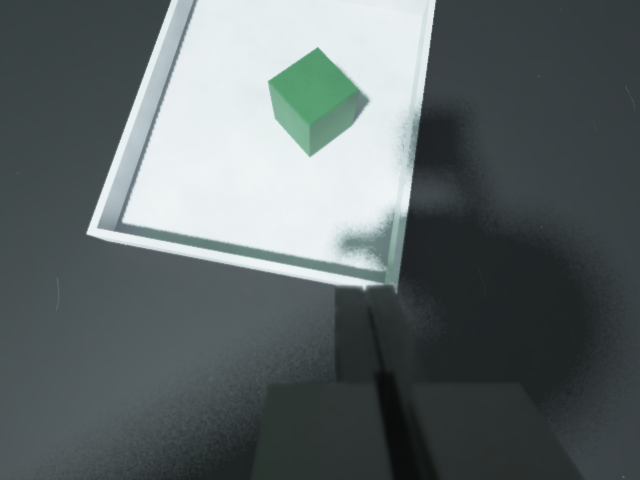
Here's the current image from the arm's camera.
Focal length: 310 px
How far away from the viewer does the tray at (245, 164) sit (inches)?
7.5 inches
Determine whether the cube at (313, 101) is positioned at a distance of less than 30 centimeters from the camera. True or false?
True
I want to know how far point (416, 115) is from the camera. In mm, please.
185 millimeters
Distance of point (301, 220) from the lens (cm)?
18.4 centimeters
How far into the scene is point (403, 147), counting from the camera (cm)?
19.6 centimeters
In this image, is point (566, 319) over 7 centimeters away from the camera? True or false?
True
